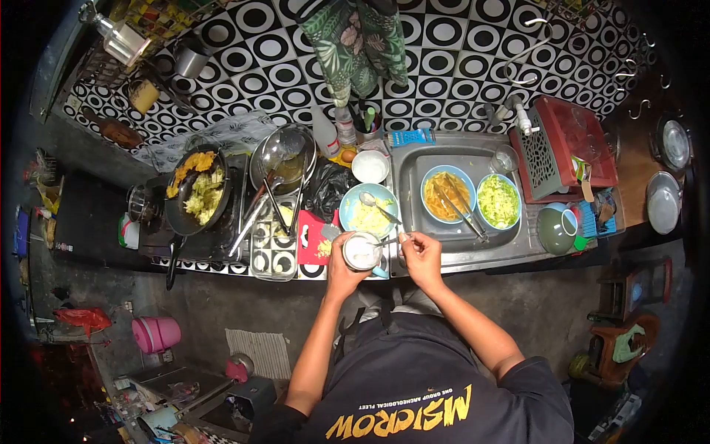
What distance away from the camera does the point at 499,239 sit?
770 mm

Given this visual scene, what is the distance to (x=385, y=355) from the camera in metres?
0.338

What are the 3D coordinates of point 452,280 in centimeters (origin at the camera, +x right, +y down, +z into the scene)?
(66.5, 44.0, 138.1)

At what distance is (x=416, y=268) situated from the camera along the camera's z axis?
432mm

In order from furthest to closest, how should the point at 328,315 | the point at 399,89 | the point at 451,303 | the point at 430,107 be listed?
1. the point at 430,107
2. the point at 399,89
3. the point at 328,315
4. the point at 451,303

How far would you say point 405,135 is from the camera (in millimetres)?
771

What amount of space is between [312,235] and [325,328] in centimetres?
35.0

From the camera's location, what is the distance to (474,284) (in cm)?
139.5

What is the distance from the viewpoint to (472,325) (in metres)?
0.373

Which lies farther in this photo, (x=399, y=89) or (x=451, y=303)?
(x=399, y=89)

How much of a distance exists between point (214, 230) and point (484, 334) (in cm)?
83.2

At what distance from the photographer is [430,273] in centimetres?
42.4

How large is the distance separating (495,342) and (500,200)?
1.490 ft

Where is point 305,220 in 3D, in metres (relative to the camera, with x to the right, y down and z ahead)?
(-0.166, 0.017, 0.774)

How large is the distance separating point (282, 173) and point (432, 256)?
586 millimetres

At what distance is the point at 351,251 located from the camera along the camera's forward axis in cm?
58.3

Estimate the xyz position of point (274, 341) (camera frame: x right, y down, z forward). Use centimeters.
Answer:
(-60.0, 95.3, 145.8)

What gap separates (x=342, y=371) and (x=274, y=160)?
698 mm

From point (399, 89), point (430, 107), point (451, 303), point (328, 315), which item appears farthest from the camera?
point (430, 107)

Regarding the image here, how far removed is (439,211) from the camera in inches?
25.60

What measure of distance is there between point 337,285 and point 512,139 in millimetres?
853

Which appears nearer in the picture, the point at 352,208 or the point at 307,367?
the point at 307,367

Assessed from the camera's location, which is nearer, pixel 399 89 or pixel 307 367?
pixel 307 367
